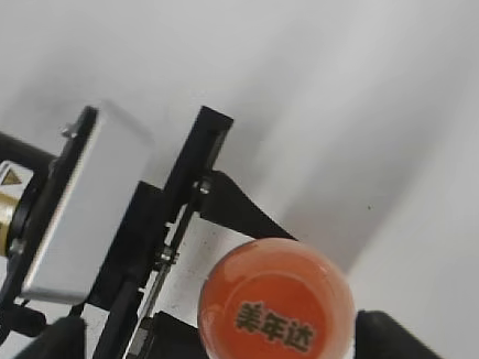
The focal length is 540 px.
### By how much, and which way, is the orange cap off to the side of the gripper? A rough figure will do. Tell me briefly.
16 millimeters right, more or less.

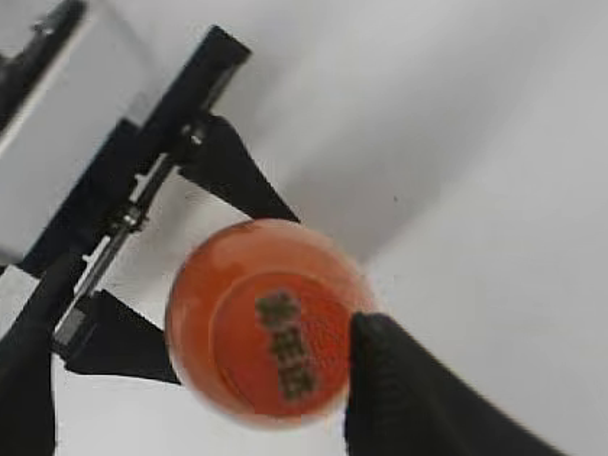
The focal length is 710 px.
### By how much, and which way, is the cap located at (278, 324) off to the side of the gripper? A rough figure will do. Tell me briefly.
16 millimeters right, more or less.

